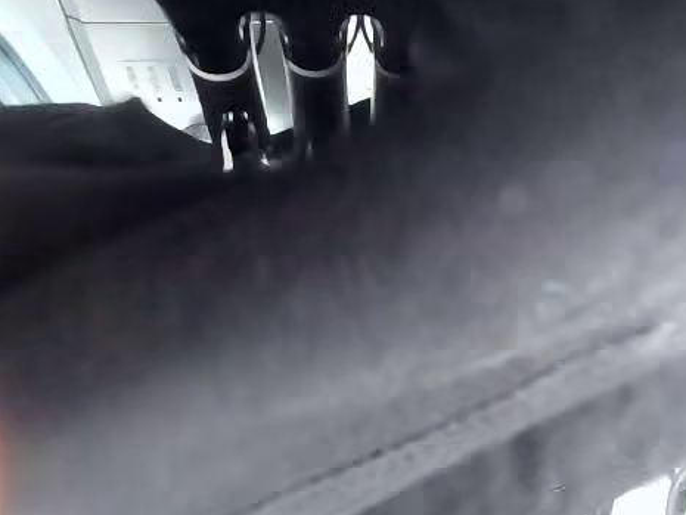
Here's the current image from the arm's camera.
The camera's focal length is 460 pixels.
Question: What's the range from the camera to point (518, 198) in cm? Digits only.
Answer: 6.0

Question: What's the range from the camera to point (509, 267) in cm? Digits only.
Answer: 6.0

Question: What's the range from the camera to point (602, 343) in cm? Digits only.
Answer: 6.3

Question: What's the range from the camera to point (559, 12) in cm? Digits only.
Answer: 5.9

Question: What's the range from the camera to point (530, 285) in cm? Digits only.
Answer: 6.0

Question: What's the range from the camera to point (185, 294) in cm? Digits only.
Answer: 6.3

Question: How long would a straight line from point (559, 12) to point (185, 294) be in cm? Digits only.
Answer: 6.2

